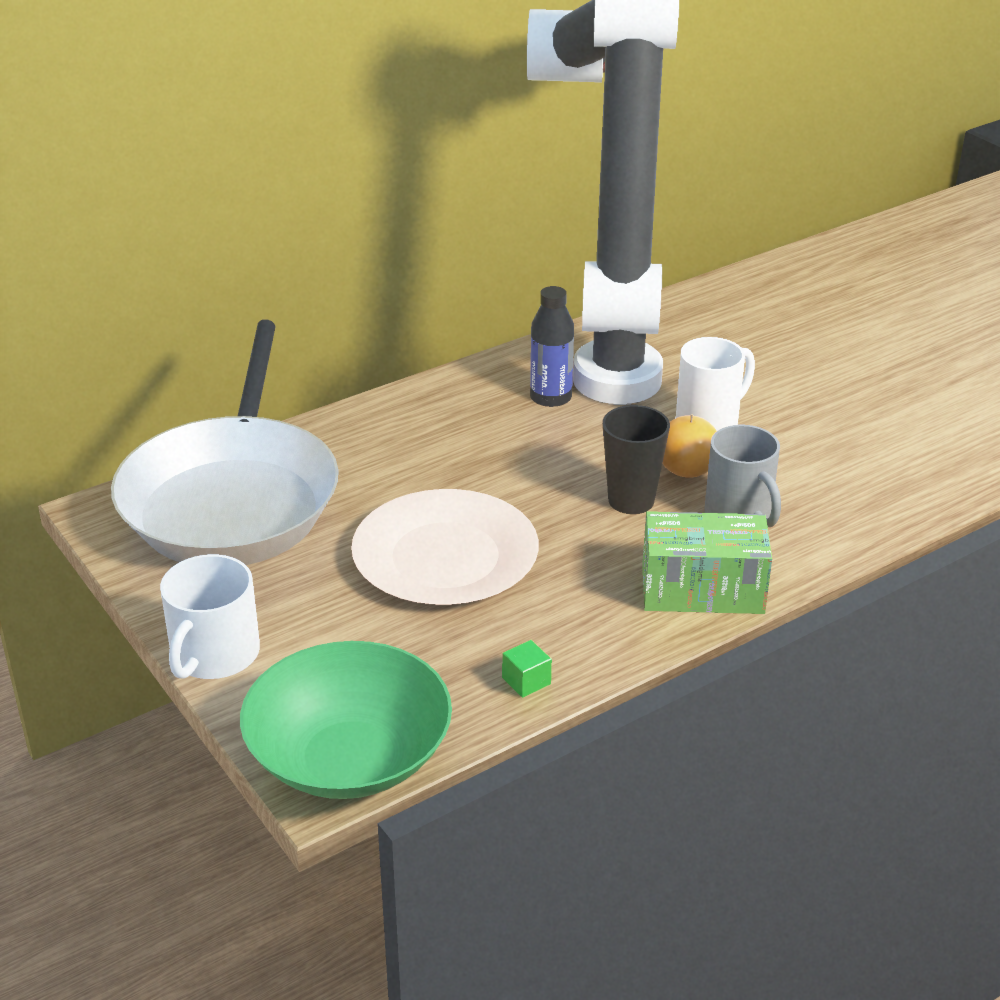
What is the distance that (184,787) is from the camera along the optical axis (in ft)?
7.42

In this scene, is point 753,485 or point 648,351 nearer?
point 753,485

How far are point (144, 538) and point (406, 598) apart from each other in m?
0.29

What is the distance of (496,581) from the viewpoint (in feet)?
5.40

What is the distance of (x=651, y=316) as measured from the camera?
1.87 meters

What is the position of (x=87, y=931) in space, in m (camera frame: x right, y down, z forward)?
(-0.523, 0.547, 2.062)

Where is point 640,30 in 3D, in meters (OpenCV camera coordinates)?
(0.150, -0.502, 1.739)

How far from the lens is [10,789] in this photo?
225.7 centimetres

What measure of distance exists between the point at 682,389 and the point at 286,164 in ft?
1.96

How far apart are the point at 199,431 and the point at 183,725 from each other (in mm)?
685

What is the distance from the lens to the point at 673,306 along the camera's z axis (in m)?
2.12

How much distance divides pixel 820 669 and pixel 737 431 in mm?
442

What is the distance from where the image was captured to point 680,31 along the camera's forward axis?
230.8 centimetres

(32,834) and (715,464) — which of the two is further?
(32,834)

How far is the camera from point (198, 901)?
2.10 meters

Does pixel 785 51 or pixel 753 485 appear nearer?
pixel 753 485

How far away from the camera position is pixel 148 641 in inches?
62.59
